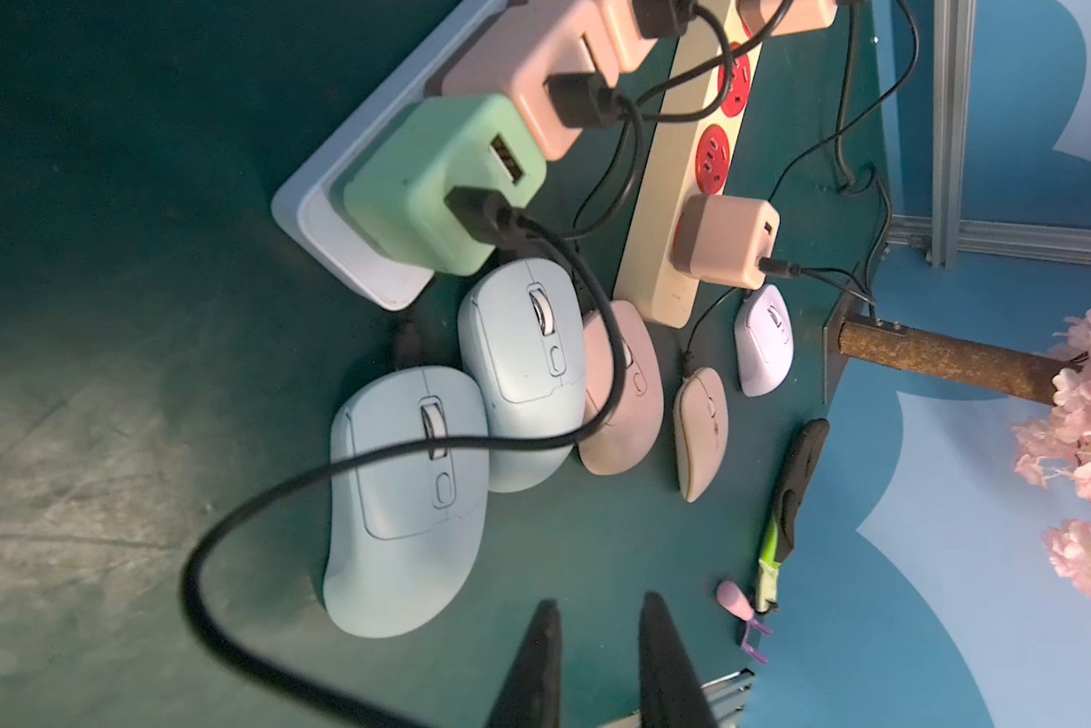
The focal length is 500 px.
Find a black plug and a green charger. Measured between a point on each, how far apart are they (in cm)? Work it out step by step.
Black plug: at (662, 8), depth: about 14.3 cm
Green charger: at (465, 140), depth: about 11.9 cm
Gap in the image plane: about 6.7 cm
Depth gap = 14.3 - 11.9 = 2.4 cm
Straight-line distance = sqrt(gap in the image plane^2 + depth gap^2) = sqrt(6.7^2 + 2.4^2) = 7.1 cm
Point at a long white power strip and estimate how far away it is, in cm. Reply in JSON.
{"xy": [381, 279], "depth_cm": 15.5}
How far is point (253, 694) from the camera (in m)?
0.180
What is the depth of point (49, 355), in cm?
12.3
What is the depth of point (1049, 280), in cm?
71.5
